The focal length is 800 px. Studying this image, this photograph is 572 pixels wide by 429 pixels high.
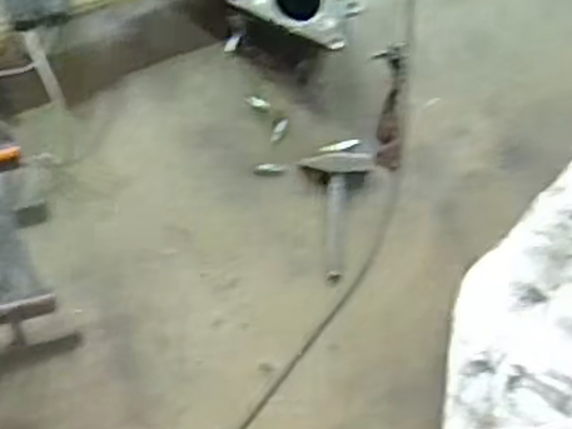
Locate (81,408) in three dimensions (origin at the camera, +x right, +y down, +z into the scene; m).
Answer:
(-0.353, 0.334, 1.319)

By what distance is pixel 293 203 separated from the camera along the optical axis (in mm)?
1493

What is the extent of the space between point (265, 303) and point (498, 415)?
16.57 inches

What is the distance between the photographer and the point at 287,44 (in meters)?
1.58

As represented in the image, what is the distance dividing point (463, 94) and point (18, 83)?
815 mm

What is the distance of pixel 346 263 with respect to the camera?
1486mm

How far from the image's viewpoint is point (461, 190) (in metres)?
1.57

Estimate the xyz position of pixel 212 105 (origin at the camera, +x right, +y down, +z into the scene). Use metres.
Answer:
(-0.144, -0.193, 1.510)

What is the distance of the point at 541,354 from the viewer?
1.34m

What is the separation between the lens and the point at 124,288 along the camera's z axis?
1.35 meters

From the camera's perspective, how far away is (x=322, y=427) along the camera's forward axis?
4.581 feet

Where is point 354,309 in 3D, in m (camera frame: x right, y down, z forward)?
(0.117, 0.177, 1.477)

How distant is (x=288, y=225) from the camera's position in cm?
147.6

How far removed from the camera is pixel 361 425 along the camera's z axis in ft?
4.62
